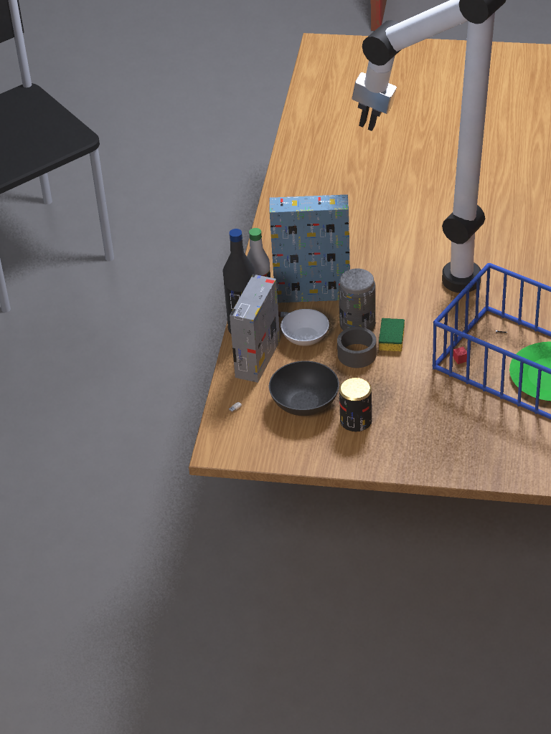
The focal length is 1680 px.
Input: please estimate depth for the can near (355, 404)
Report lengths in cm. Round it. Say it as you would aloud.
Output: three hundred eighty-one centimetres
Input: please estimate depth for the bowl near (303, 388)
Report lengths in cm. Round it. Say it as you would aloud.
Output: three hundred ninety-eight centimetres
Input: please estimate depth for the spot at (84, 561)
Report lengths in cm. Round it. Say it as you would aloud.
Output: four hundred forty-three centimetres
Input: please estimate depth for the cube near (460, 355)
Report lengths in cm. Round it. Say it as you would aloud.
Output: four hundred one centimetres
